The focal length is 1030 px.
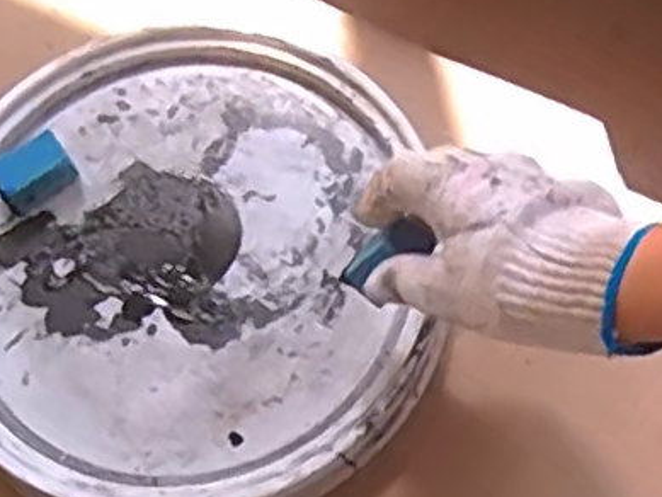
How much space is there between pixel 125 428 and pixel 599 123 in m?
0.331

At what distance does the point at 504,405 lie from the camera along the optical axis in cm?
54.1

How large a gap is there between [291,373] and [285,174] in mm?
121

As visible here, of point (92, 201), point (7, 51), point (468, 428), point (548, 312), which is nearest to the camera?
point (548, 312)

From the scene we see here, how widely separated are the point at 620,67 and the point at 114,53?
308mm

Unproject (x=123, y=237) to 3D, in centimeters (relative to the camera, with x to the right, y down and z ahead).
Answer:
(-11.9, -0.6, 58.7)

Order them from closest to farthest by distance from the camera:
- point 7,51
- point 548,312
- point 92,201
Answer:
point 548,312, point 92,201, point 7,51

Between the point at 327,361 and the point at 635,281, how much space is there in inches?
8.49

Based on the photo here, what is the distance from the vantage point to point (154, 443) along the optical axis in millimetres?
540

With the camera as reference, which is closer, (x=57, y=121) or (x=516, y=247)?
(x=516, y=247)

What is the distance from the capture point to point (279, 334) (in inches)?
22.07

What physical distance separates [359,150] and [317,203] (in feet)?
0.140

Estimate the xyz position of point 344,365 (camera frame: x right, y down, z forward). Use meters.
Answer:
(0.007, 0.063, 0.551)

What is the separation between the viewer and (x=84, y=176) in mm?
605

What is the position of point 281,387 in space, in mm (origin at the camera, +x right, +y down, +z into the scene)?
(-26, 74, 547)

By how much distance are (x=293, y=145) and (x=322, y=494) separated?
0.203 meters

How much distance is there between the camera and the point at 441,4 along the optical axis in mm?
650

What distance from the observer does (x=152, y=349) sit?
1.840 ft

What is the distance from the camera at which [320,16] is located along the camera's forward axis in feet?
2.220

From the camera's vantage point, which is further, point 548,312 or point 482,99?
point 482,99

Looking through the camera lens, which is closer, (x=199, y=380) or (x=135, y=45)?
(x=199, y=380)

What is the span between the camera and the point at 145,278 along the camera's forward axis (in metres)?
0.578

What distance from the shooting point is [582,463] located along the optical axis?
53.1 cm
